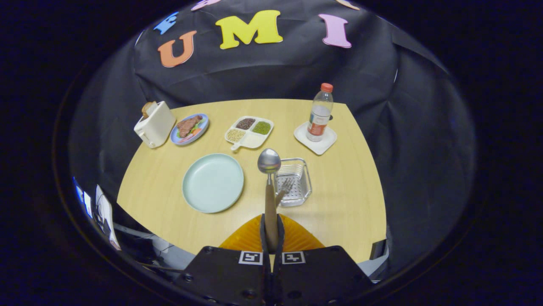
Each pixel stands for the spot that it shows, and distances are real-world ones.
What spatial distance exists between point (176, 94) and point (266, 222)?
1.037m

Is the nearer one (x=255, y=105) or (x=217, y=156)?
(x=217, y=156)

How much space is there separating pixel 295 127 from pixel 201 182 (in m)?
0.408

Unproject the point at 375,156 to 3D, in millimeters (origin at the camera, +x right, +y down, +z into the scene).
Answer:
(730, 6, 805)

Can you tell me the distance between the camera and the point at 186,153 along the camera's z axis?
1.519 feet

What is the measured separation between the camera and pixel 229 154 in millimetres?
452

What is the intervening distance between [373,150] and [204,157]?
1.045 meters

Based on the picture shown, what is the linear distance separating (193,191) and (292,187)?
0.986 feet

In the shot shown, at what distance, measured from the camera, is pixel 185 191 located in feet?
1.123

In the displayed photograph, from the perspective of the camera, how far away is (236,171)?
394mm

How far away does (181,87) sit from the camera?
2.056 ft

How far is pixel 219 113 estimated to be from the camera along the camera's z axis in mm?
623

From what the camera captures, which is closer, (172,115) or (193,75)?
(172,115)

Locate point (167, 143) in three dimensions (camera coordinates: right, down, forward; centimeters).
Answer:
(-52.3, -6.7, 50.6)

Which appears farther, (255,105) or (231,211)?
(255,105)

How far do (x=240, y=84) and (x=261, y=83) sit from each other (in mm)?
125

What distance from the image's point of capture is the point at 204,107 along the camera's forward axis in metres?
0.686

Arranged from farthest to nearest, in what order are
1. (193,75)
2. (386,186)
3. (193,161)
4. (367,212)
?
(386,186)
(193,75)
(193,161)
(367,212)

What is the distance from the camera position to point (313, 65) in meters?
0.551

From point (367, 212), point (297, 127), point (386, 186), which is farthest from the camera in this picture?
point (386, 186)

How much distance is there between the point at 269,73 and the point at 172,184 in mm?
751

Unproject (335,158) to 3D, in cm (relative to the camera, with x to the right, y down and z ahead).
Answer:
(19.5, 1.2, 41.7)

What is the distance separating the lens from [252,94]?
0.733 meters
